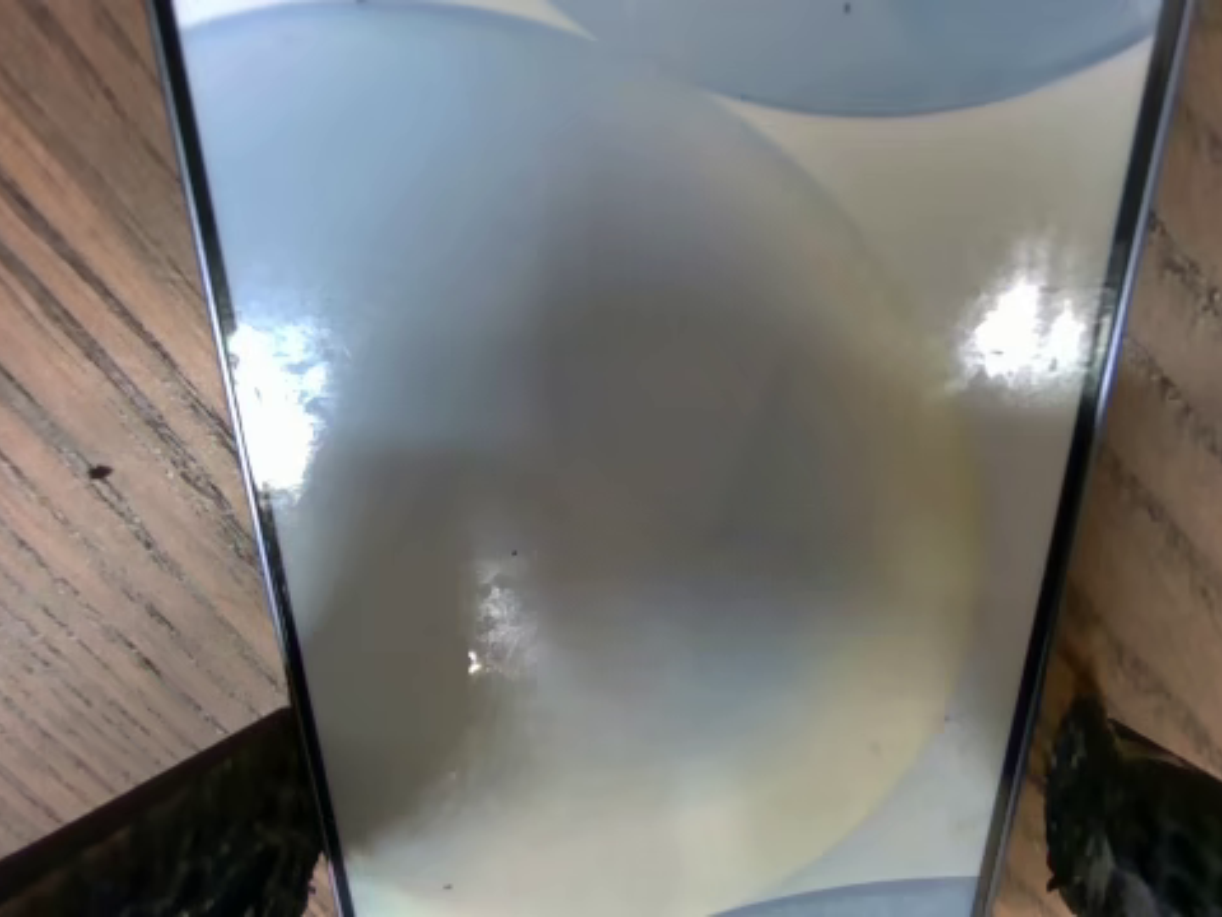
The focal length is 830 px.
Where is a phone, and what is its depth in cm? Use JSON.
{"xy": [668, 266], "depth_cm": 7.3}
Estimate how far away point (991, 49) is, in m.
0.07
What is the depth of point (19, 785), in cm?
9.9
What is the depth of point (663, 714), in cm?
9.0
